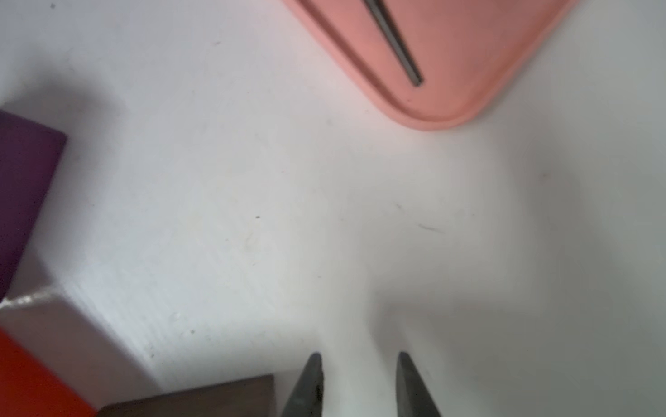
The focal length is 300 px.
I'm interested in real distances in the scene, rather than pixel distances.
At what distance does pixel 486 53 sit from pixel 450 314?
116mm

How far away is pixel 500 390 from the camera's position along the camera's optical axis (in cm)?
14.0

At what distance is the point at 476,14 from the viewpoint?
0.14m

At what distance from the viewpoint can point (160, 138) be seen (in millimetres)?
124

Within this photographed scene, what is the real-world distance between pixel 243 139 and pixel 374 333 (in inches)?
3.72

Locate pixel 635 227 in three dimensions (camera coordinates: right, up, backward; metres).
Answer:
(0.165, -0.010, -0.152)

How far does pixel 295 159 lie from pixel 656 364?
8.43 inches

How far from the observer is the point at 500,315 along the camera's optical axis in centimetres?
14.1

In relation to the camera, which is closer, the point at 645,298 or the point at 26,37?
the point at 26,37

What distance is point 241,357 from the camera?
4.99 inches

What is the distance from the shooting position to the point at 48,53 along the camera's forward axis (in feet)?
0.39

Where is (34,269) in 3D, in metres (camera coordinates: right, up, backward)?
(-0.104, -0.020, -0.118)

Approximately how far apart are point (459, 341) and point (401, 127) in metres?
0.10

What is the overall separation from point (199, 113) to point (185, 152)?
0.01m

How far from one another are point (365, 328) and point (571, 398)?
11.2cm

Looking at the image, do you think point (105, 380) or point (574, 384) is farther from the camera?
point (574, 384)

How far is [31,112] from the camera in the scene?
0.389 feet

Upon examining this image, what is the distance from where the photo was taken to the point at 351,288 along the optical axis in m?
0.13

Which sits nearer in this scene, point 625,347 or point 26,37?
point 26,37

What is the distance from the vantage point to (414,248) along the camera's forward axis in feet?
0.45

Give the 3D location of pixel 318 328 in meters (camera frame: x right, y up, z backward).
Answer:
(-0.006, -0.046, -0.131)
